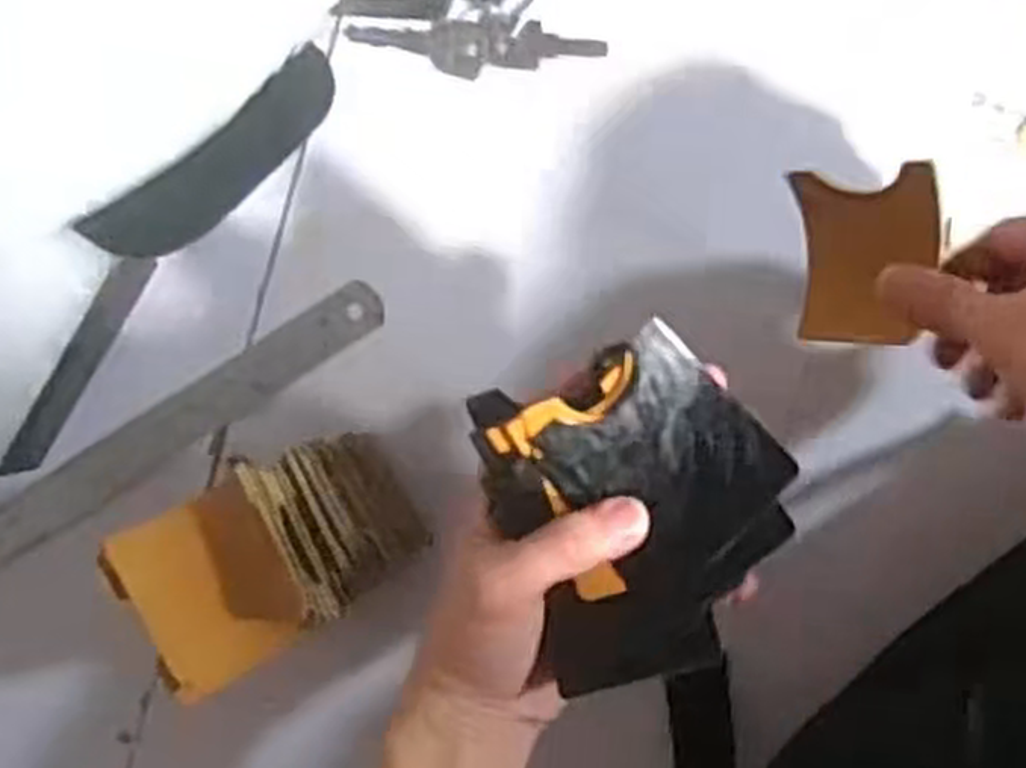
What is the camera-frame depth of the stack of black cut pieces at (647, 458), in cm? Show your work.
Edges: (604, 350), (698, 655)
Actual size parallel to the image plane ≈ 12.4 cm
Apparent size = √((698 − 604)² + (655 − 350)²) = 319 px
Focal length ≈ 1160 px
Depth = focal length × actual size ÷ apparent size = 1160 × 12.4 ÷ 319 = 45.1 cm
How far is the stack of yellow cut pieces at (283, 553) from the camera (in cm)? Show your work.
Edges: (142, 631), (398, 470)
Actual size parallel to the image plane ≈ 13.9 cm
Apparent size = √((398 − 142)² + (631 − 470)²) = 302 px
Depth = focal length × actual size ÷ apparent size = 1160 × 13.9 ÷ 302 = 53.4 cm
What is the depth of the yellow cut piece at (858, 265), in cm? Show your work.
Edges: (907, 162), (906, 346)
Actual size parallel to the image plane ≈ 8.0 cm
Apparent size = √((907 − 906)² + (346 − 162)²) = 184 px
Depth = focal length × actual size ÷ apparent size = 1160 × 8.0 ÷ 184 = 50.4 cm
